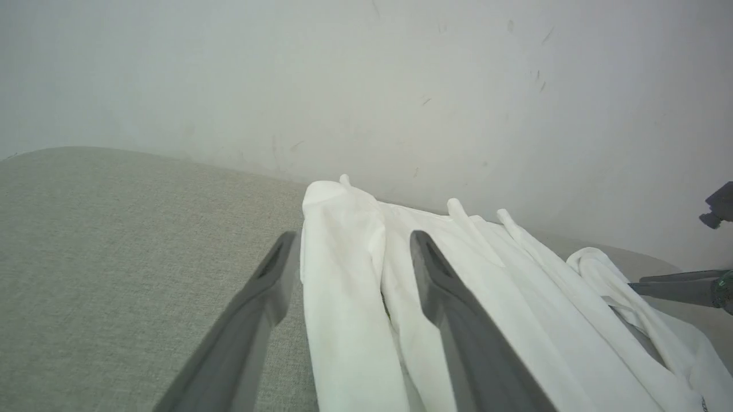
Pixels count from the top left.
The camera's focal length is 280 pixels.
### Find the real distance, not the image one, between the pale wall at (367, 86) and the spot at pixel (282, 32).
0.147 m

### Which sits in front relative to the camera, the spot at pixel (567, 304) or the spot at pixel (620, 100)?
the spot at pixel (567, 304)

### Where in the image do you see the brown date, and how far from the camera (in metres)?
I can't find the brown date in this picture.

### Let me know the depth of the spot at pixel (258, 161).
0.523 m

